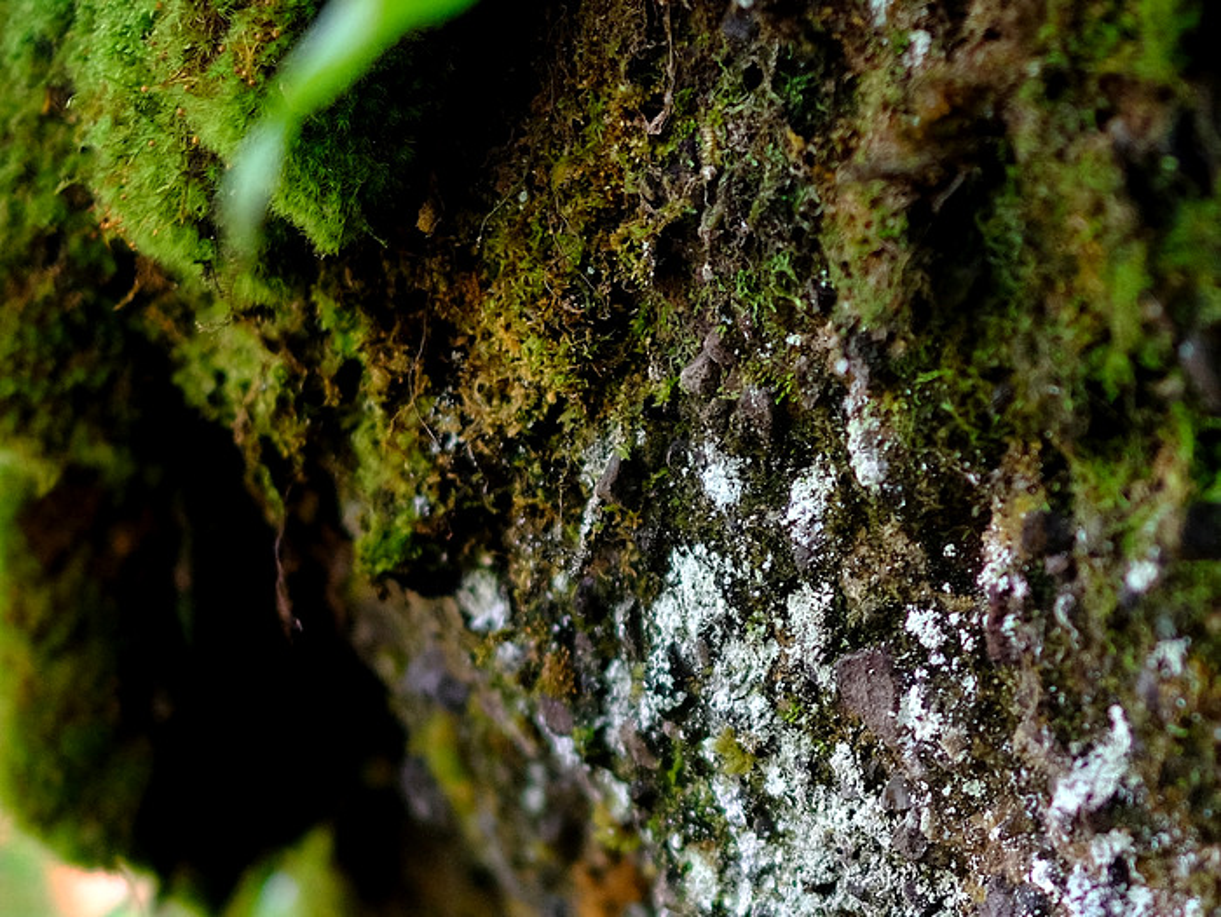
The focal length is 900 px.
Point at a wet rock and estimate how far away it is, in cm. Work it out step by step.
Location: (871, 691)
Opposite edges: (855, 652), (890, 743)
Size in the image = sqrt((890 - 855)**2 + (743 - 652)**2) = 97 px
Physical size ~ 2.0 cm
Distance from the camera = focal length * physical size / size in the image = 900 * 2.0 / 97 = 18.6 cm
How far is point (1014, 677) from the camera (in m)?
0.170
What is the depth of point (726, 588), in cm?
20.1
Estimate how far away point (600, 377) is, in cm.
21.2
